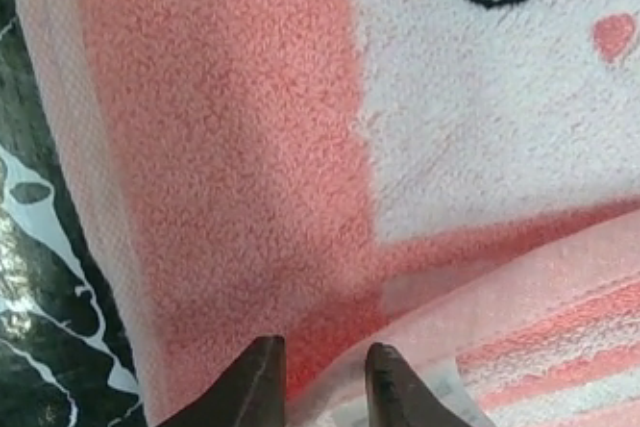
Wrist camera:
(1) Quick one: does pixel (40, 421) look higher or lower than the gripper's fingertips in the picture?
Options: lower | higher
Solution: lower
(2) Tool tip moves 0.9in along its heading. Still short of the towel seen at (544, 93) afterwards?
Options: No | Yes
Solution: Yes
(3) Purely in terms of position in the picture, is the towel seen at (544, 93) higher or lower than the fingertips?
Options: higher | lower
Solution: higher
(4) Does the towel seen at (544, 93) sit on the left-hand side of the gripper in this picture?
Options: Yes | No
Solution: No
